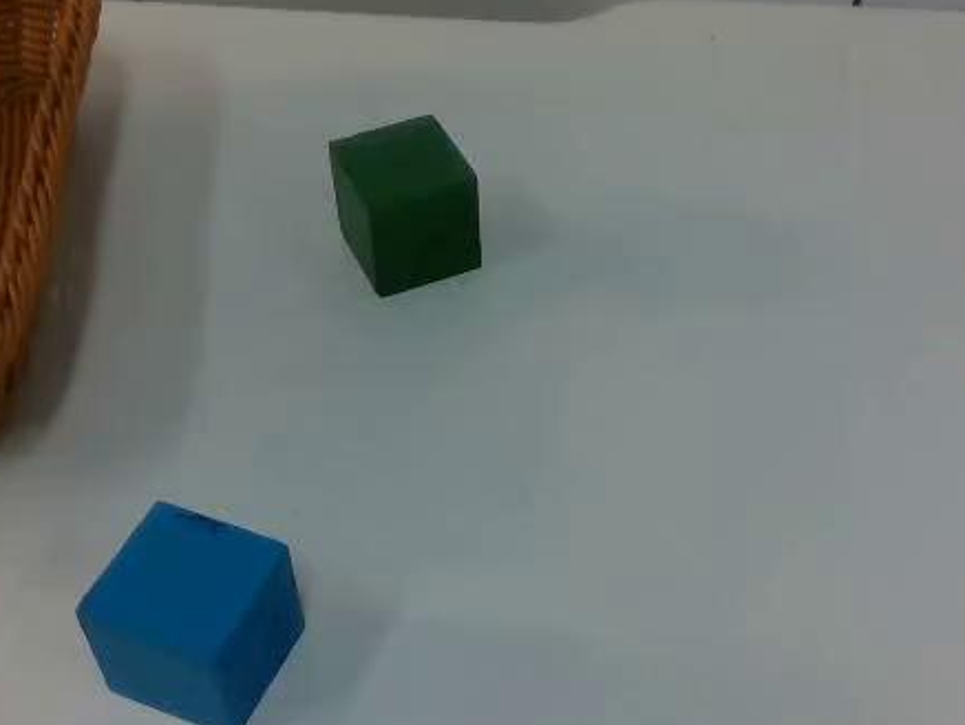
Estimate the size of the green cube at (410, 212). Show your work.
Real size ≈ 6.6 cm
Edge pixels: (386, 126), (430, 281)
Size in the image = √((430 − 386)² + (281 − 126)²) = 161 px
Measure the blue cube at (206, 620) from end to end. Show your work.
Real size ≈ 6.7 cm
Edge pixels: (97, 580), (288, 651)
Size in the image = √((288 − 97)² + (651 − 580)²) = 204 px
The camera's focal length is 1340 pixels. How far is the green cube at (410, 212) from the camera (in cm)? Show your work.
Distance = focal length × real size / size in the image = 1340 × 6.6 / 161 = 54.9 cm
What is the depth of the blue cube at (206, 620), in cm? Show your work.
Distance = focal length × real size / size in the image = 1340 × 6.7 / 204 = 44.0 cm
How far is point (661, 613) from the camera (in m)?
0.467
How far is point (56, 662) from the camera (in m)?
0.464
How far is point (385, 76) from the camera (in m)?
0.683
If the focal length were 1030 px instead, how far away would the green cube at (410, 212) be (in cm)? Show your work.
Distance = focal length × real size / size in the image = 1030 × 6.6 / 161 = 42.2 cm
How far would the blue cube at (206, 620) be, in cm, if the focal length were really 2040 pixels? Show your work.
Distance = focal length × real size / size in the image = 2040 × 6.7 / 204 = 67.0 cm
